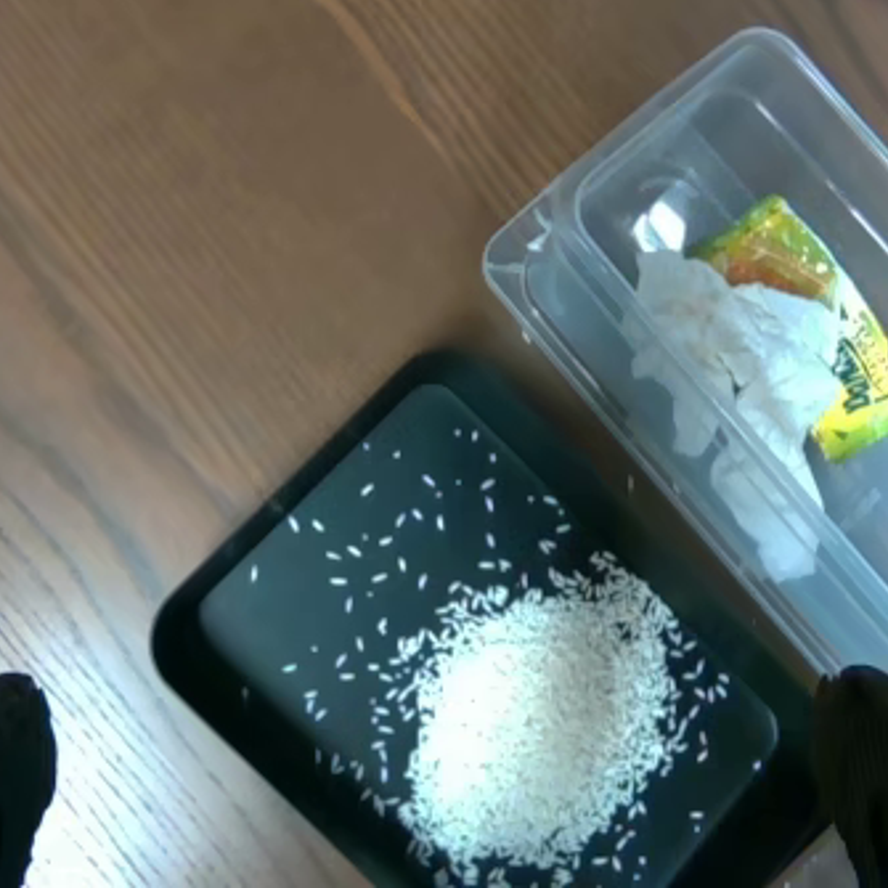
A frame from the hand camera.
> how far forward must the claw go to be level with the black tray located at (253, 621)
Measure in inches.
9.4 in more.
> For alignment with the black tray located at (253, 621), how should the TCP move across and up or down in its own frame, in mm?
The gripper should go 79 mm to the left and 185 mm down.
